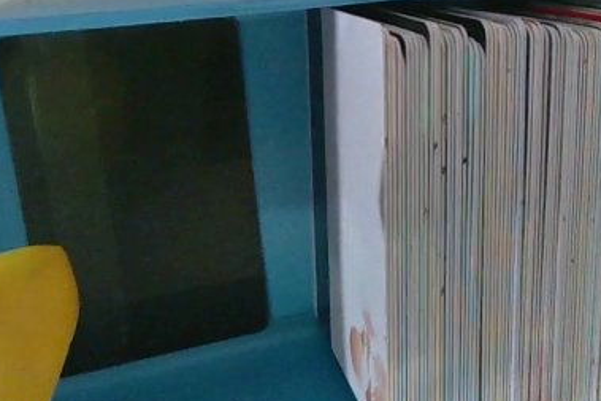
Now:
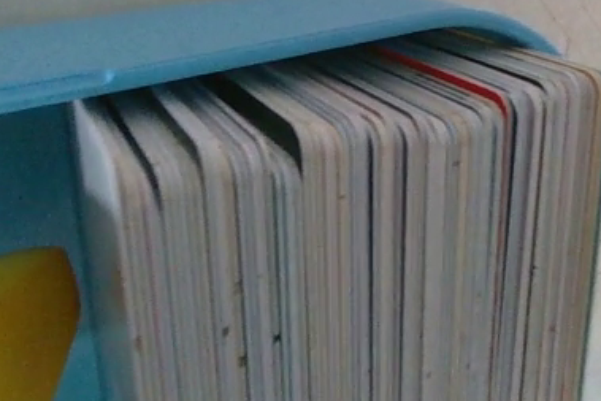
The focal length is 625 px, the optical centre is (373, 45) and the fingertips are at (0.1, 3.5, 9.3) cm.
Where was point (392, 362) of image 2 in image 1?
[538, 199]
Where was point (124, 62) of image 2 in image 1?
out of view
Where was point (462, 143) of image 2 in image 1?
[589, 47]
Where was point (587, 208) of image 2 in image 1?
out of view
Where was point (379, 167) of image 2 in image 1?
[533, 54]
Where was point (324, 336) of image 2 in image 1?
[494, 166]
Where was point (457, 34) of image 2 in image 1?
out of view
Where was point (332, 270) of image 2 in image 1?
[501, 119]
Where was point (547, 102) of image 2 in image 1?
out of view
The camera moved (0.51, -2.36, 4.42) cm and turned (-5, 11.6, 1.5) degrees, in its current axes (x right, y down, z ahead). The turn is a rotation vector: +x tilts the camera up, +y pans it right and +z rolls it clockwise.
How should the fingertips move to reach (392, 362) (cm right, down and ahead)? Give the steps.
In image 1: (538, 199)
Lens distortion: small
Without the rotation = (538, 199) rotated by (5, -11.6, -1.5) degrees = (409, 136)
Parallax in y = 136 − 362 = -226 px
Pixels from centre = 136 − 45 = 91 px
Depth = (focal length × move down − pixels from centre × move ahead) / parallax = (625 × (-2.36) − 91 × 4.42) / (-226) = (-1475 − 402.22) / (-226) = -1877.22 / (-226) = 8.3 cm
Right of the camera = (x − centre x) × depth / focal length = (392 − 373) × 8.3 / 625 = 0.3 cm
Down from the camera = (y − centre y) × depth / focal length = (362 − 45) × 8.3 / 625 = 4.2 cm
From the fingertips = (right, down, depth) − fingertips = (0.3, 4.2, 8.3) − (0.1, 3.5, 9.3) = (0.2, 0.7, -1.0) cm
Would the fingertips close on that exact spot? yes
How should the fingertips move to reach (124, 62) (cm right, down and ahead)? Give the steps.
In image 1: out of view, so can't triangulate
Estimated depth ≈ 7.6 cm
Right of the camera = (x − centre x) × depth / focal length = (124 − 373) × 7.6 / 625 = -3.0 cm
Down from the camera = (y − centre y) × depth / focal length = (62 − 45) × 7.6 / 625 = 0.2 cm
From the fingertips = (right, down, depth) − fingertips = (-3.0, 0.2, 7.6) − (0.1, 3.5, 9.3) = (-3.1, -3.3, -1.7) cm
Would the fingertips close on that exact spot? no
